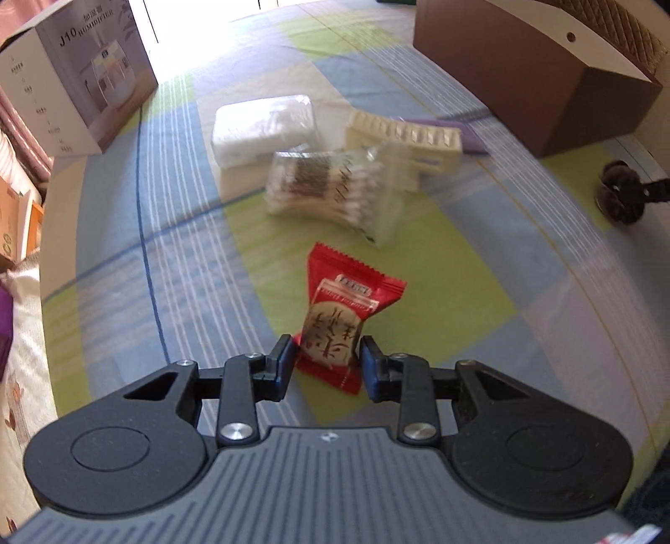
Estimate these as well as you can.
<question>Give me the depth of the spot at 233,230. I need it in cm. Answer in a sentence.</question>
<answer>The camera is separated from the spot at 233,230 by 22.0 centimeters.</answer>
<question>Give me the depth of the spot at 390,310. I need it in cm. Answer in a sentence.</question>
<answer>The camera is separated from the spot at 390,310 by 19.0 centimeters.</answer>
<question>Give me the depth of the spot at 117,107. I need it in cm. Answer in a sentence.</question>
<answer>The camera is separated from the spot at 117,107 by 26.5 centimeters.</answer>
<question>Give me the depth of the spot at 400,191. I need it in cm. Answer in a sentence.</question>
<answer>The camera is separated from the spot at 400,191 by 20.7 centimeters.</answer>
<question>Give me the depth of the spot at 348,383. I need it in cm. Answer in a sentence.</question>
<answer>The camera is separated from the spot at 348,383 by 15.2 centimeters.</answer>
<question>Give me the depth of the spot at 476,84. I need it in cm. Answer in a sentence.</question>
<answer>The camera is separated from the spot at 476,84 by 28.3 centimeters.</answer>
